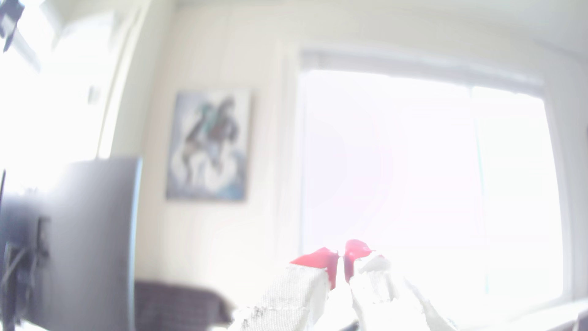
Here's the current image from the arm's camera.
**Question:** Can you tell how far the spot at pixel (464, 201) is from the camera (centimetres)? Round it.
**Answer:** 186 centimetres

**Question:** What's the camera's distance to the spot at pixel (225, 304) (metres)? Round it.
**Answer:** 1.65 metres

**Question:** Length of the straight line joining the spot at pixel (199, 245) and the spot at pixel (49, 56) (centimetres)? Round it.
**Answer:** 152 centimetres

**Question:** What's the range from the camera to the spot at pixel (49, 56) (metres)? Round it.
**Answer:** 1.66 metres

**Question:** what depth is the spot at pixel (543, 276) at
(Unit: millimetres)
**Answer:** 1762 millimetres

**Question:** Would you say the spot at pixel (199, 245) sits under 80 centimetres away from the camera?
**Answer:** no

